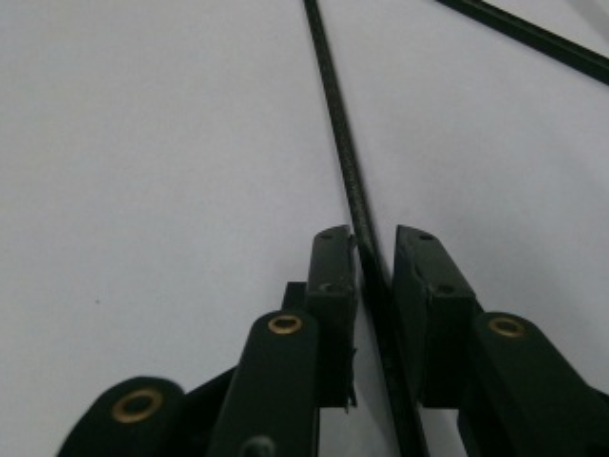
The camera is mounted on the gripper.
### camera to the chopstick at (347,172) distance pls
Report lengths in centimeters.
12.2 centimeters

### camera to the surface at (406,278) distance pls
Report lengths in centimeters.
7.8 centimeters

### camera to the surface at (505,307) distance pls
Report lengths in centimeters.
10.3 centimeters

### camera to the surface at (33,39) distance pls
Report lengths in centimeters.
15.4 centimeters

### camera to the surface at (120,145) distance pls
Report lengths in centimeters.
13.3 centimeters

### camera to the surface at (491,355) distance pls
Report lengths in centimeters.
5.8 centimeters

